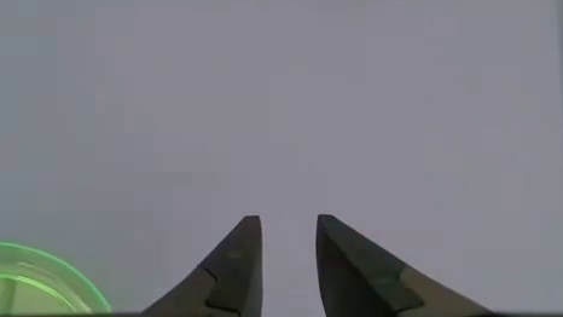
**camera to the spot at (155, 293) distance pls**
approx. 23 centimetres

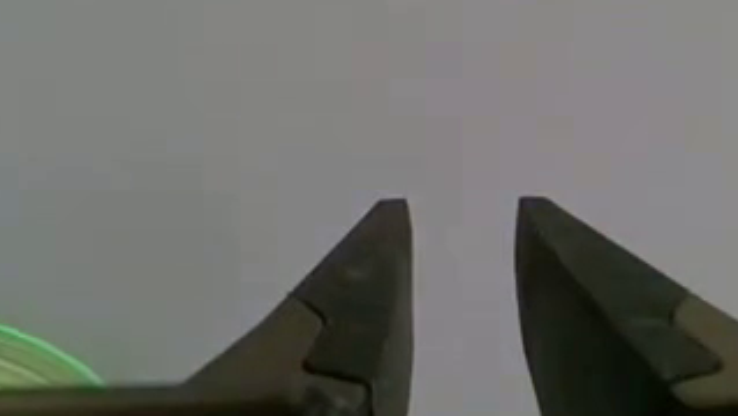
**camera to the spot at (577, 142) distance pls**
approx. 27 centimetres

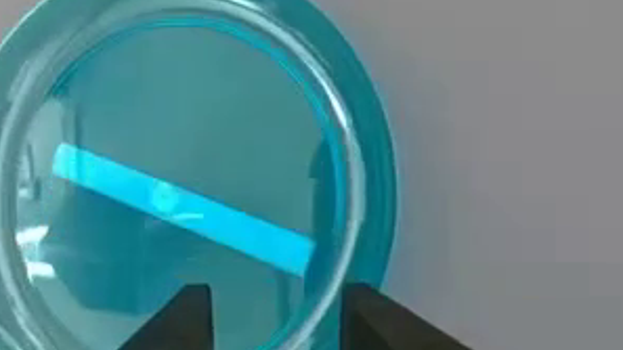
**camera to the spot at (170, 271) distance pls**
approx. 22 centimetres

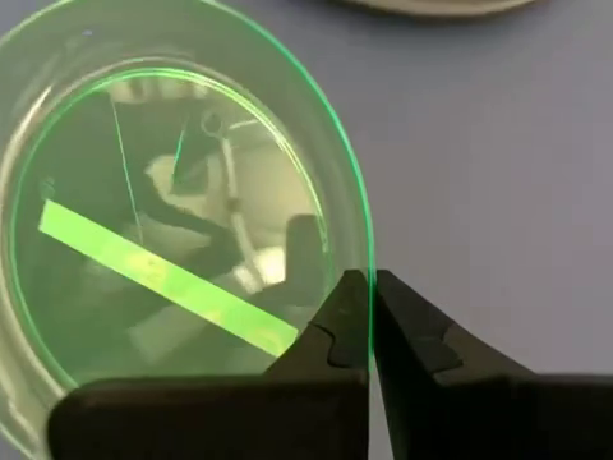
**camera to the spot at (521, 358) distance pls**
approx. 18 centimetres

